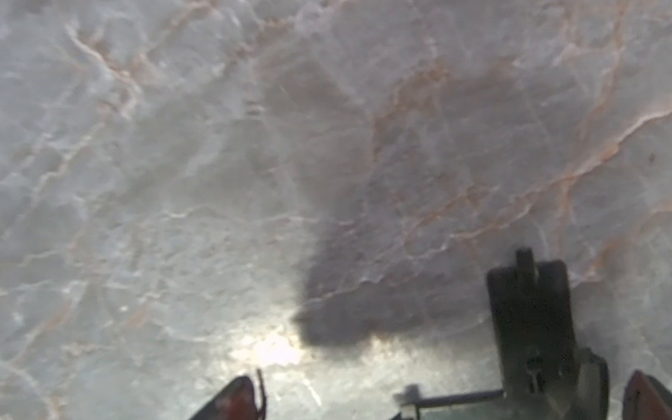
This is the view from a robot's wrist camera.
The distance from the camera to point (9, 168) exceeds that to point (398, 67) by 0.03 metres.
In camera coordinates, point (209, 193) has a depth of 0.11 metres.
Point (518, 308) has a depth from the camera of 0.10 metres.
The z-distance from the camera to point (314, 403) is 0.12 metres.
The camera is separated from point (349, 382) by 0.12 metres.
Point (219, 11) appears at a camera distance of 0.10 metres.
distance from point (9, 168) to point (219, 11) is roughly 0.07 metres
